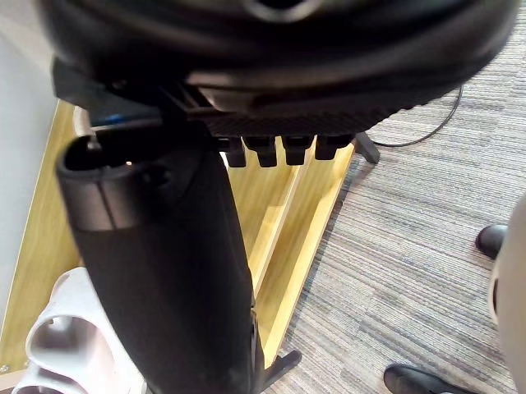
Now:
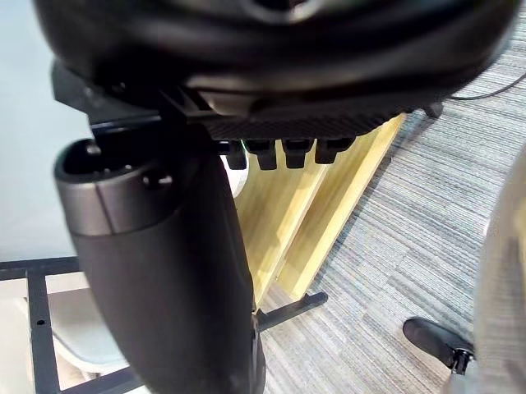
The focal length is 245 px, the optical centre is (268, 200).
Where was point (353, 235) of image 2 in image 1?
[319, 281]
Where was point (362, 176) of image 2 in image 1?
[319, 220]
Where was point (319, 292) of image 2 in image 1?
[291, 351]
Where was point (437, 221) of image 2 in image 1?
[395, 258]
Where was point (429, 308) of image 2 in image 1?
[405, 351]
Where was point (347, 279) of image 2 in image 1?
[319, 331]
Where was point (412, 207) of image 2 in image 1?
[370, 246]
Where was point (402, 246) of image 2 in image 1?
[367, 287]
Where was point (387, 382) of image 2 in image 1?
out of view
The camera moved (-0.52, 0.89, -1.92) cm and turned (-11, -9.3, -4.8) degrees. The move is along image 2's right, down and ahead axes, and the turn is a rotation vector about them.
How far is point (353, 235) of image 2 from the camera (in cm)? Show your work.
Same point in image 1: (319, 281)
Lens distortion: small
Corrected for the turn = (319, 281) rotated by (11, 9.3, 4.8) degrees = (354, 239)
Shift in y = 239 - 235 = 4 px, too small to triangulate
Depth: about 63.0 cm
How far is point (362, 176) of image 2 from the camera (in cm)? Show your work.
Same point in image 1: (319, 220)
Lens distortion: small
Corrected for the turn = (319, 220) rotated by (11, 9.3, 4.8) degrees = (363, 179)
Shift in y = 179 - 176 = 3 px, too small to triangulate
Depth: about 52.7 cm
